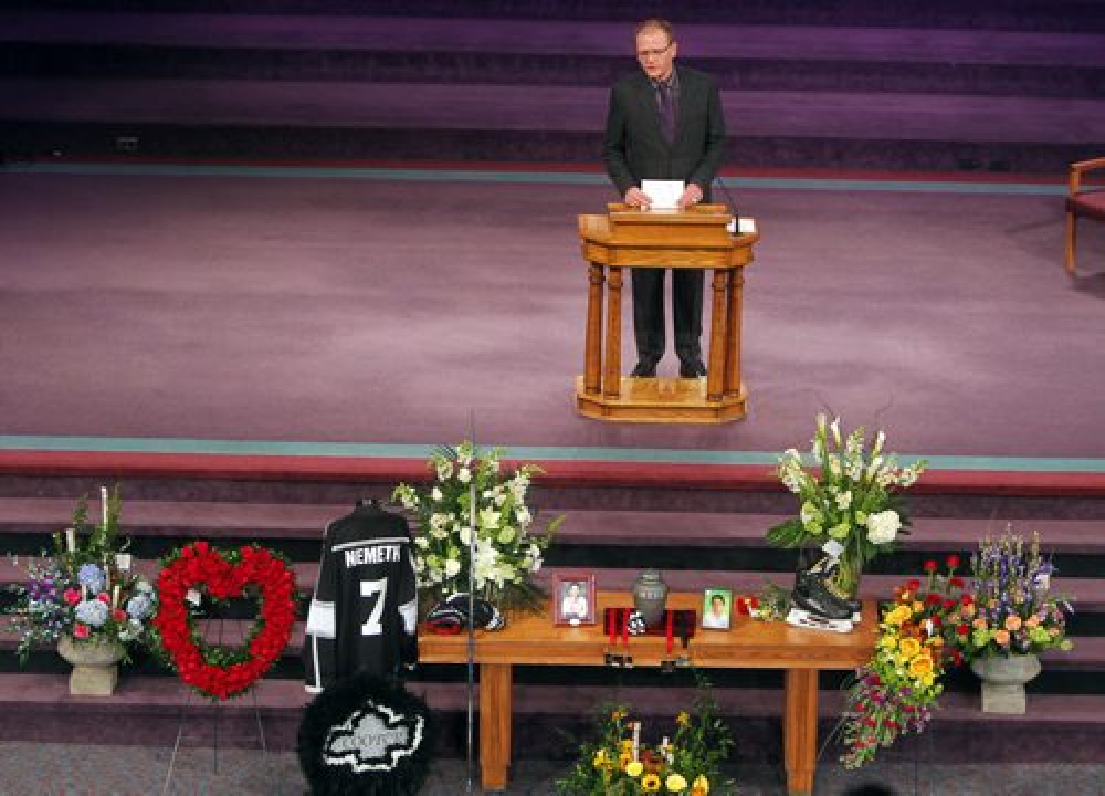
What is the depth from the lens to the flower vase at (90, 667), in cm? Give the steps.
Opposite edges: (57, 651), (125, 651)
Actual size across the view ~ 25.0 cm
Size in pixels = 125 - 57 = 68 px
Focal length ~ 4990 px
Depth = focal length * actual size / size in pixels = 4990 * 25.0 / 68 = 1834.6 cm
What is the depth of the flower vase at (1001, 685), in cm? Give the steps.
Opposite edges: (970, 667), (1041, 667)
Actual size across the view ~ 25.8 cm
Size in pixels = 1041 - 970 = 71 px
Depth = focal length * actual size / size in pixels = 4990 * 25.8 / 71 = 1813.3 cm
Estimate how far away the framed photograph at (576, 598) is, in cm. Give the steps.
Opposite edges: (574, 571), (574, 626)
Actual size across the view ~ 19.4 cm
Size in pixels = 626 - 571 = 55 px
Depth = focal length * actual size / size in pixels = 4990 * 19.4 / 55 = 1760.1 cm
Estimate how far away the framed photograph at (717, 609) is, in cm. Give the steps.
Opposite edges: (717, 588), (717, 630)
Actual size across the view ~ 14.8 cm
Size in pixels = 630 - 588 = 42 px
Depth = focal length * actual size / size in pixels = 4990 * 14.8 / 42 = 1758.4 cm
